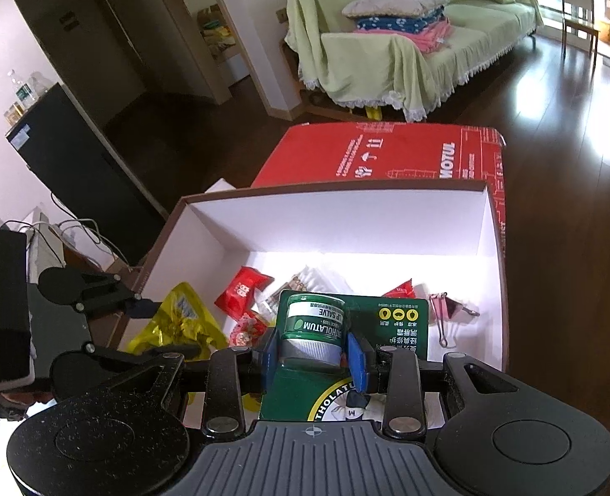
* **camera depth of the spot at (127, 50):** 314.0 cm
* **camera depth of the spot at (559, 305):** 79.3 cm
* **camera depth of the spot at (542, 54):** 182.5 cm
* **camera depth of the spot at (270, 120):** 203.6 cm
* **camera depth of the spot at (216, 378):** 7.5 cm
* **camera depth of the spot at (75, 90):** 284.0 cm
